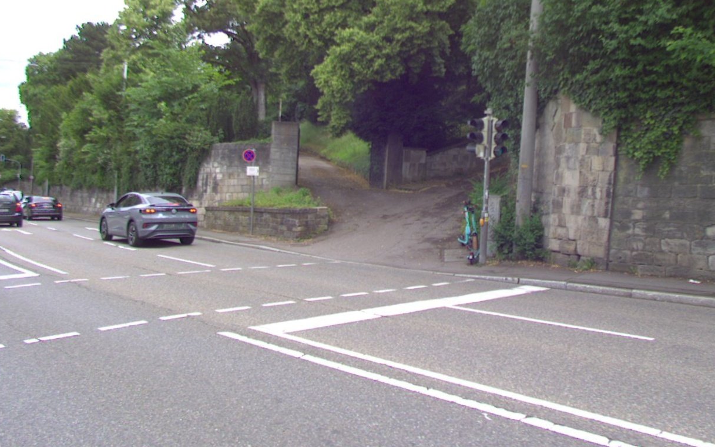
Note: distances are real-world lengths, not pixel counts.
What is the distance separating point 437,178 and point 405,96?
4141 mm

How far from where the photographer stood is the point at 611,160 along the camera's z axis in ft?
36.3

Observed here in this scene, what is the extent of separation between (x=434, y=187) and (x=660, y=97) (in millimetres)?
13728

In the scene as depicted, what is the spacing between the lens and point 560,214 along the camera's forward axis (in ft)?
39.8

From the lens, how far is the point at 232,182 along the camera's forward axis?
23.8m

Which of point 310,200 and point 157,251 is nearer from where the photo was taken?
point 157,251

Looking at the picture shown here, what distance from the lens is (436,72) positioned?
2591 centimetres

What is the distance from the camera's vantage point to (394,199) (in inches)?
888

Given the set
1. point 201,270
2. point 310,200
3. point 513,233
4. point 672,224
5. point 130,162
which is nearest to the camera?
point 672,224

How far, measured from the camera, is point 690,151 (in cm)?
1014

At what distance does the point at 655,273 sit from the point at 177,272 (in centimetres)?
907

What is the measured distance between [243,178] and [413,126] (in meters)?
7.16

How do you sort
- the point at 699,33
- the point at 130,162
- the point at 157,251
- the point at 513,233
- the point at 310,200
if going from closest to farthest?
the point at 699,33, the point at 513,233, the point at 157,251, the point at 310,200, the point at 130,162

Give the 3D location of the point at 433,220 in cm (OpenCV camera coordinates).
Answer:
(243, -9, 1871)

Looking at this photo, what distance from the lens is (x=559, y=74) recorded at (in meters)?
11.9

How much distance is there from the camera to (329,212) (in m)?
19.4

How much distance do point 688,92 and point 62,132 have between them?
161 ft

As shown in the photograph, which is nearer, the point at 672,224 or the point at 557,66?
the point at 672,224

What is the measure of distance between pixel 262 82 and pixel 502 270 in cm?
3888

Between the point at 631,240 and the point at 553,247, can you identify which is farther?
the point at 553,247

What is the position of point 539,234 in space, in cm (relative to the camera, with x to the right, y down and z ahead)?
(400, 24, 1272)

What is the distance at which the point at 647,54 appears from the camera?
1004 centimetres

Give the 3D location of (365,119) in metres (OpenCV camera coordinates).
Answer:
(0.35, -4.31, 24.77)
